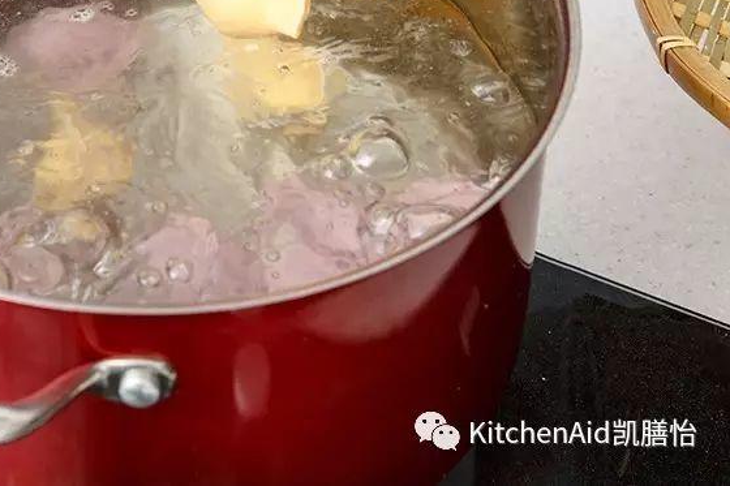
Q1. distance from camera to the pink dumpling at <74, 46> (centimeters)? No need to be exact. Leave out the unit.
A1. 76

